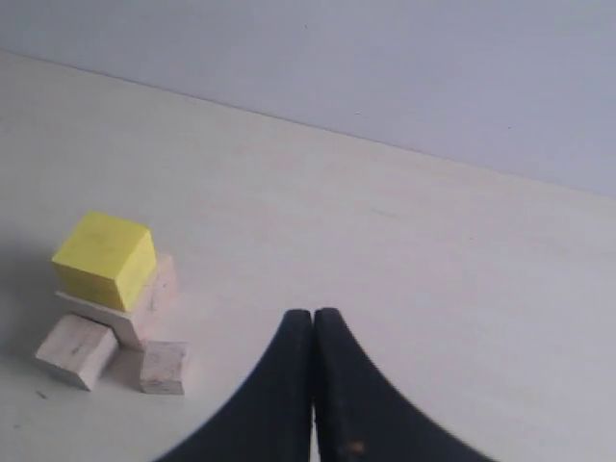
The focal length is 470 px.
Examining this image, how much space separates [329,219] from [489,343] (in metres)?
0.243

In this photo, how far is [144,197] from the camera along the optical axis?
63.5cm

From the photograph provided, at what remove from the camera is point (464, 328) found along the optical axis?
55.2 cm

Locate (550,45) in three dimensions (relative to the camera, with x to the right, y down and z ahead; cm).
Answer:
(28.9, -19.7, 56.9)

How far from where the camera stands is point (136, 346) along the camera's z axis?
0.494m

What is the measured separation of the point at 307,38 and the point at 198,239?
30.8 centimetres

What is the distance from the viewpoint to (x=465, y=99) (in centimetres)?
65.2

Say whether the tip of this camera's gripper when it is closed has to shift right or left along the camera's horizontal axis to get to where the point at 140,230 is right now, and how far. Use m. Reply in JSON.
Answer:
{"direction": "left", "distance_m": 0.153}

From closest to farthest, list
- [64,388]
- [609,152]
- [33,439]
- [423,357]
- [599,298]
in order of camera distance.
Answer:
1. [33,439]
2. [64,388]
3. [423,357]
4. [599,298]
5. [609,152]

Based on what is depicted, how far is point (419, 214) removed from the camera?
0.657 metres

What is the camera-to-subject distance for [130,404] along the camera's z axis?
1.536 feet

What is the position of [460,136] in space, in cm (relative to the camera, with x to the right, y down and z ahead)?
(22.6, -11.1, 69.7)

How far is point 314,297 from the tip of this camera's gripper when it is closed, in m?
0.445

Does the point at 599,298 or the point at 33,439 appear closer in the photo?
the point at 33,439

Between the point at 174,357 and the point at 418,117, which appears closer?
the point at 174,357

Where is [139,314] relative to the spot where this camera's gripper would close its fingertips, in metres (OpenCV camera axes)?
(-0.162, 0.065, 0.339)

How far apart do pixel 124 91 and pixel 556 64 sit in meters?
0.628

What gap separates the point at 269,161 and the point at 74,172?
10.51 inches

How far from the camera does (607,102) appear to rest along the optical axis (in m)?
0.601

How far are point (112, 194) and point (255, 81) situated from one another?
0.269m

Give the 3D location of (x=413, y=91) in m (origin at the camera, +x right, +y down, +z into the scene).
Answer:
(0.150, -0.168, 0.665)

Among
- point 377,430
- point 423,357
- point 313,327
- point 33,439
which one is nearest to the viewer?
point 377,430

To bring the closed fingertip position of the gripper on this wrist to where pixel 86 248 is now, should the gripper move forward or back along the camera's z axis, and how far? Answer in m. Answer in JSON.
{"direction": "forward", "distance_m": 0.295}

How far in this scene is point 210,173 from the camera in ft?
2.210

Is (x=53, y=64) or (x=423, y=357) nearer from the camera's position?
(x=423, y=357)

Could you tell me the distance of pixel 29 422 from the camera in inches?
17.72

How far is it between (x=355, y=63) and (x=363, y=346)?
1.234 feet
